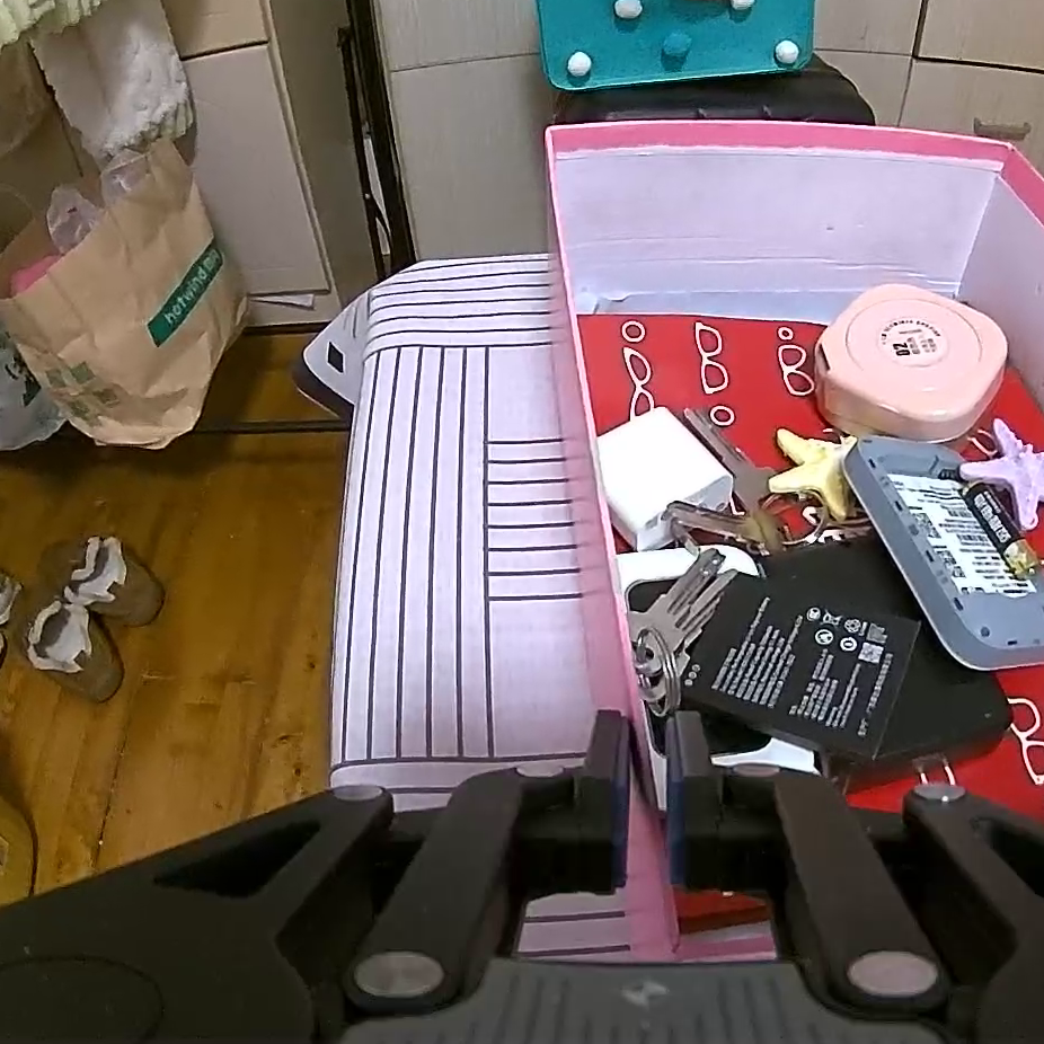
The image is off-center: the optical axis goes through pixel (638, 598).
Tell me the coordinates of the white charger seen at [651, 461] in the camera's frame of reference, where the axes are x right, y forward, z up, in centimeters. 0.4, 29.8, 2.7
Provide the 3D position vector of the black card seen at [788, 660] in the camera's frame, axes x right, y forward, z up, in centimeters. 4.5, 24.7, -3.6
